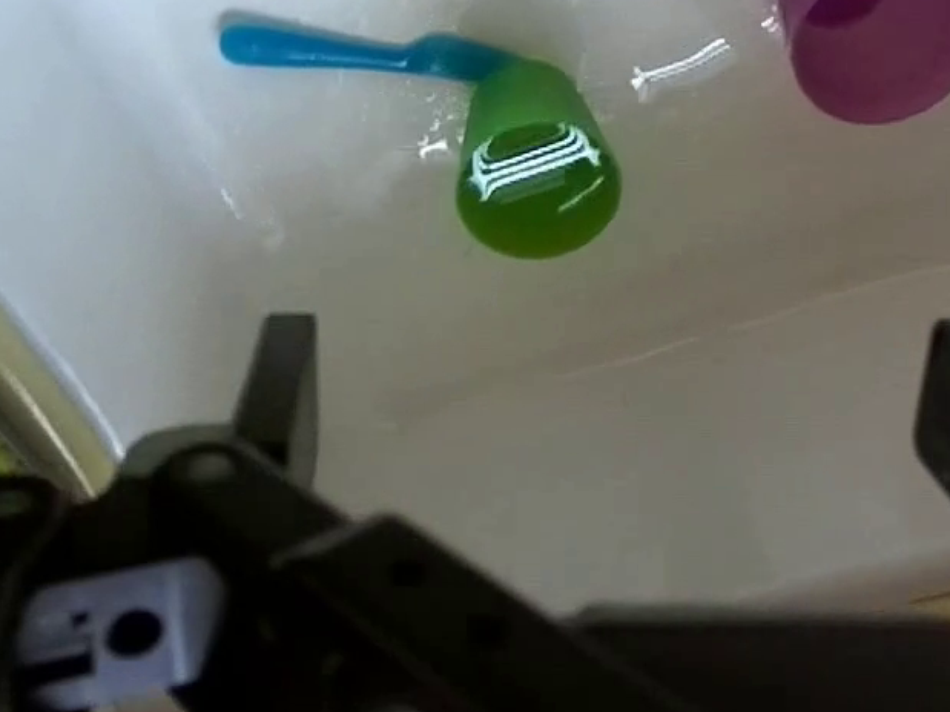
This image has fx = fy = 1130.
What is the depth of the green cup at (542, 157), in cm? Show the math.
True span ≈ 9.4 cm
Opposite edges: (530, 259), (554, 68)
Span in pixels = √((554 − 530)² + (259 − 68)²) = 193 px
Distance = focal length × true span / span in pixels = 1130 × 9.4 / 193 = 55.0 cm
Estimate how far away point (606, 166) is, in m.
0.513
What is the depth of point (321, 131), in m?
0.598
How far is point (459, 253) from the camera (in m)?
0.633
